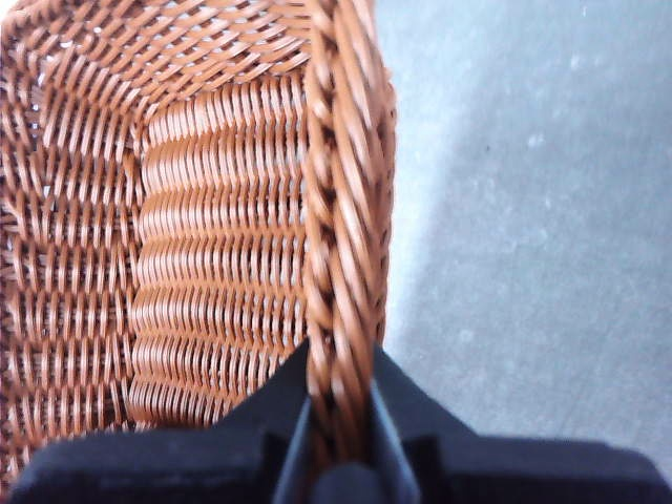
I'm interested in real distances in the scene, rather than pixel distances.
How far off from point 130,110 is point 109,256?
0.079 meters

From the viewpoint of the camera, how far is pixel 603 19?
1.430ft

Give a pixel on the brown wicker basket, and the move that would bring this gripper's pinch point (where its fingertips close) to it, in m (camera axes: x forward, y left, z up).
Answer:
(180, 242), offset (0.102, 0.082, 0.030)

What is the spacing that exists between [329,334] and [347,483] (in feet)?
0.099

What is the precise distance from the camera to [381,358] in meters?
0.109

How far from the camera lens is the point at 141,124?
0.840ft

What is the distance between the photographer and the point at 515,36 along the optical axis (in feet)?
1.555

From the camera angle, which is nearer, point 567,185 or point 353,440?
point 353,440

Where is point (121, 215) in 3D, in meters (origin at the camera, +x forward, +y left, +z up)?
(0.254, 0.119, 0.019)

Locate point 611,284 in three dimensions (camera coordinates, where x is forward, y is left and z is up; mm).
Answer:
(350, -197, -25)

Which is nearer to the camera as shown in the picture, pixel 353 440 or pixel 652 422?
pixel 353 440

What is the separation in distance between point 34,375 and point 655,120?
45.8 cm

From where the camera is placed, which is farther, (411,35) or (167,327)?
(411,35)

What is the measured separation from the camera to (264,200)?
0.690 feet

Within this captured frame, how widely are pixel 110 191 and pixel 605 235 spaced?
1.127 feet

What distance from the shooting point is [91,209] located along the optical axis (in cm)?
24.8

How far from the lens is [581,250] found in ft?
1.209

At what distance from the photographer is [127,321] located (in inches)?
9.89
